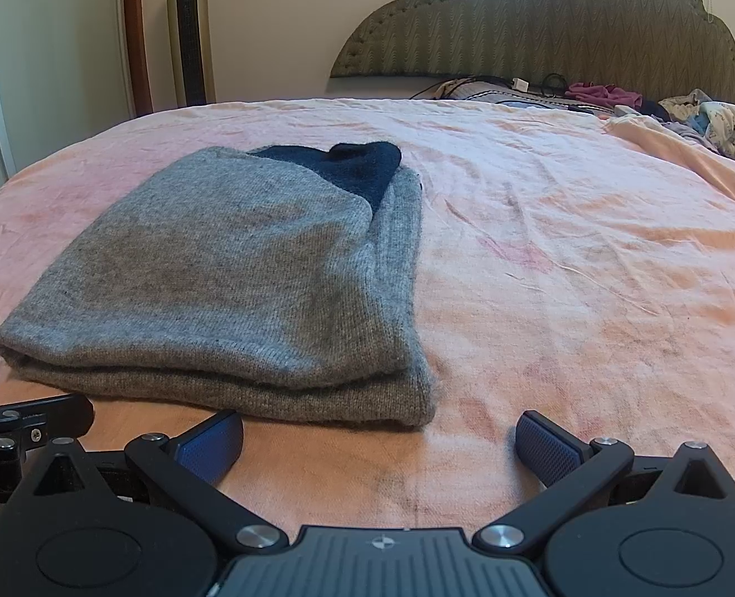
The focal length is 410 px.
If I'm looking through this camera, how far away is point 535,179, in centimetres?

That's 34.1 cm.

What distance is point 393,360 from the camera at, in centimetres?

Around 13.4 cm.

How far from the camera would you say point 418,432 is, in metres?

Around 0.140 m.

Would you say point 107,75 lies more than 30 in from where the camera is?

yes

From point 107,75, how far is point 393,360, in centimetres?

Just about 153.4 cm.

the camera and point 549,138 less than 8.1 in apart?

no

